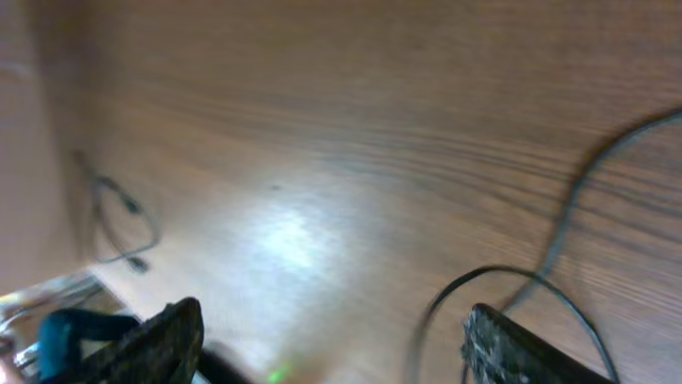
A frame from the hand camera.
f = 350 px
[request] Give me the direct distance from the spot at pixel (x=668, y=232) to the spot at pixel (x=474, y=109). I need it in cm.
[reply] My estimate is 10.5 centimeters.
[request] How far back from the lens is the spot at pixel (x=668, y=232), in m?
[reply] Roughly 0.157 meters from the viewpoint.
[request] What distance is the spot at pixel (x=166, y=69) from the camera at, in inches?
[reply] The camera is 14.7 inches from the spot at pixel (x=166, y=69).
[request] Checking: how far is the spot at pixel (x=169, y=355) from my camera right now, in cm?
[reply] It's roughly 7.7 centimeters from the lens.
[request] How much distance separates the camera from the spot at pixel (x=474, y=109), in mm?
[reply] Estimated at 195 millimeters.
